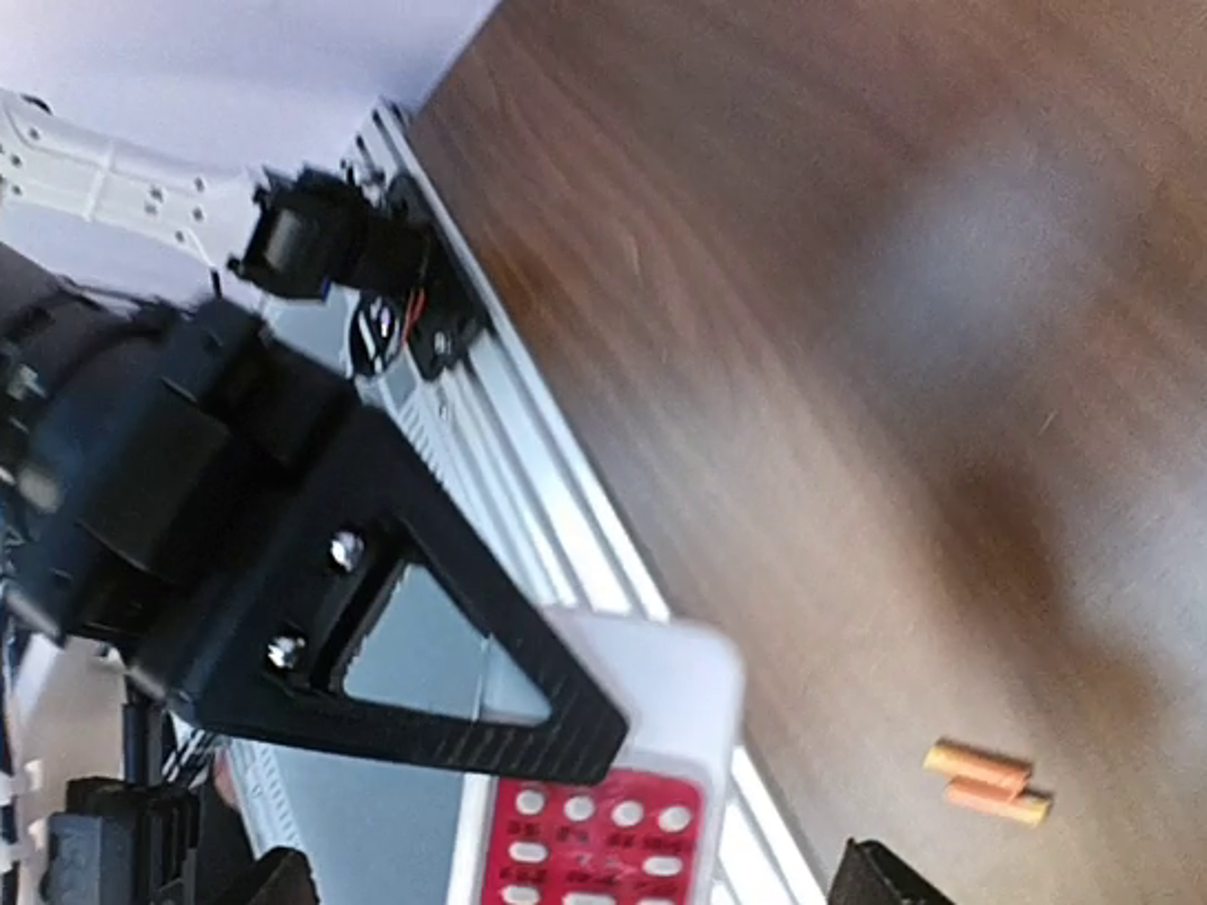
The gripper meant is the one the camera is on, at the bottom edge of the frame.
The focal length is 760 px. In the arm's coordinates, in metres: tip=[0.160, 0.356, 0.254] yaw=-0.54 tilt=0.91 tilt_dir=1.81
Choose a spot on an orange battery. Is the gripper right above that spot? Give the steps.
Orange battery: pixel (959, 761)
Going straight down, the gripper lands at: (975, 699)
Gap right in the image: about -0.007 m
Gap up in the image: about -0.025 m
Image right, in the arm's axes = (cos(yaw), sin(yaw)) = (cos(-0.54), sin(-0.54)) = (0.858, -0.514)
Image up, in the arm's axes = (-sin(yaw), cos(yaw)) = (0.514, 0.858)
Move = gap right * image right + gap up * image up = -0.007 * (0.858, -0.514) + (-0.025) * (0.514, 0.858) = (-0.019, -0.018) m
Target = tip + move = (0.160, 0.356) + (-0.019, -0.018) = (0.141, 0.338) m
Length of the move = sqrt((-0.019)^2 + (-0.018)^2) = 0.026 m
Lined up (within 0.02 m)? 0.026 >= 0.02, so no
